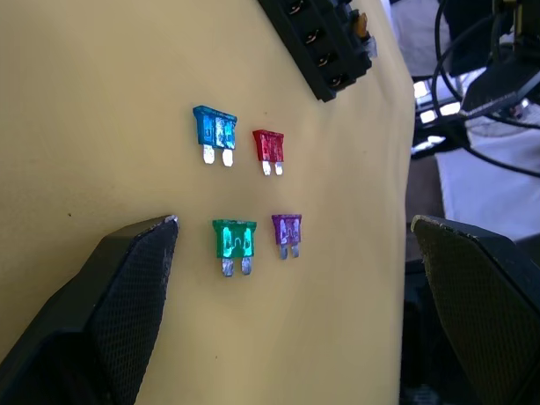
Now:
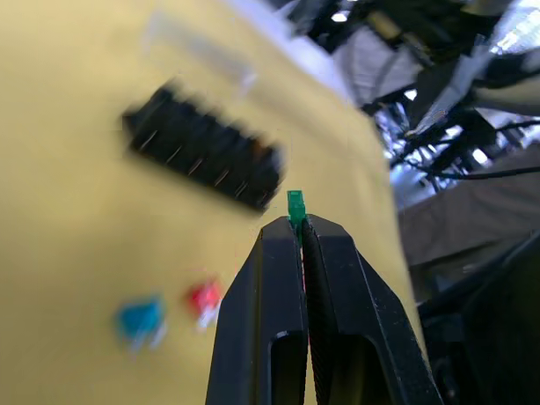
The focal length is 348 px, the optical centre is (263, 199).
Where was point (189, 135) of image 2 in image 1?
out of view
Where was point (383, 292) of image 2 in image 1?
on the gripper
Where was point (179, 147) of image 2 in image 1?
out of view
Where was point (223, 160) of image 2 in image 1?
[326, 19]
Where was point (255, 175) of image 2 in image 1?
[346, 54]
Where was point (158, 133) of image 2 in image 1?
out of view
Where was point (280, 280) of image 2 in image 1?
on the gripper
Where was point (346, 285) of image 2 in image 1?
on the gripper
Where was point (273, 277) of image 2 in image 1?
on the gripper
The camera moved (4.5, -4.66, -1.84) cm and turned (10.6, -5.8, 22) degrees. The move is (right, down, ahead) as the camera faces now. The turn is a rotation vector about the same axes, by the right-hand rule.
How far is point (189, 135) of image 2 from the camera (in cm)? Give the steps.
Match in image 1: out of view, so can't triangulate
Depth: about 20.0 cm
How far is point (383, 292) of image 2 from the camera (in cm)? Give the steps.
Match in image 1: it moves with the camera, so can't triangulate
Depth: about 6.6 cm
